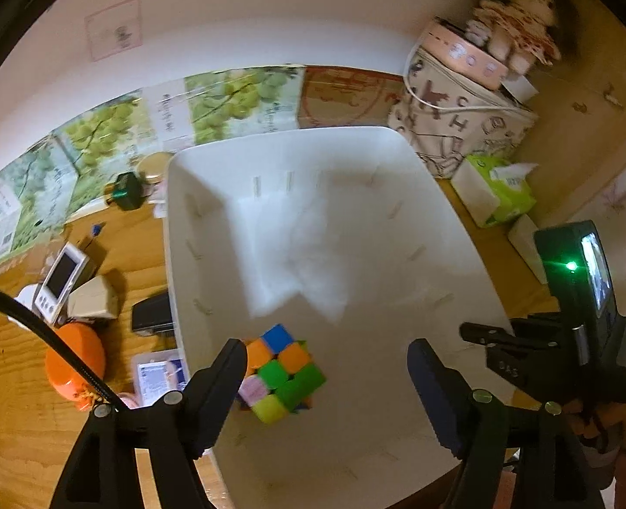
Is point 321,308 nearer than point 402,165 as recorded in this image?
Yes

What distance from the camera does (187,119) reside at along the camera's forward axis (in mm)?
311

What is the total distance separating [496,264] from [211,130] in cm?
44.8

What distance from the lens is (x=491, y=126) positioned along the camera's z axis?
0.274m

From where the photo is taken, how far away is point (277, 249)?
0.268 m

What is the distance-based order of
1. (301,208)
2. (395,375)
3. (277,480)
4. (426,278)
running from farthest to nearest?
(301,208)
(426,278)
(395,375)
(277,480)

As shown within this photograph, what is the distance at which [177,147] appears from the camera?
329 millimetres

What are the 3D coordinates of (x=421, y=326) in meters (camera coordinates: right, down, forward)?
(0.110, 0.072, 0.249)

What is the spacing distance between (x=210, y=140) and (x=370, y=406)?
38.3cm

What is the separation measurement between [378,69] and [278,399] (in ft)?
1.377

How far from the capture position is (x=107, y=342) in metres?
0.199

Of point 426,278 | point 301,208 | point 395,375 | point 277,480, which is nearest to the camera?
point 277,480

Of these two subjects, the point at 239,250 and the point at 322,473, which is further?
the point at 239,250

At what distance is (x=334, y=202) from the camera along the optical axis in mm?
306

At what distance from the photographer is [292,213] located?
291 millimetres

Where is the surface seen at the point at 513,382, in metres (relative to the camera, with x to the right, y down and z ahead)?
(0.127, 0.079, 0.120)

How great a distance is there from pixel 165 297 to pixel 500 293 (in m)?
0.388

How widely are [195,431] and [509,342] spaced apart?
195mm

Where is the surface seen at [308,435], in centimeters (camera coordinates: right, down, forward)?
(-0.5, 15.1, 18.8)

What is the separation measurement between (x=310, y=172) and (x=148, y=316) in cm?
22.1

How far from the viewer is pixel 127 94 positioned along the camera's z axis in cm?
23.2

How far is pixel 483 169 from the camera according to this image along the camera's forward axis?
30.6 centimetres

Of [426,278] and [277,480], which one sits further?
[426,278]
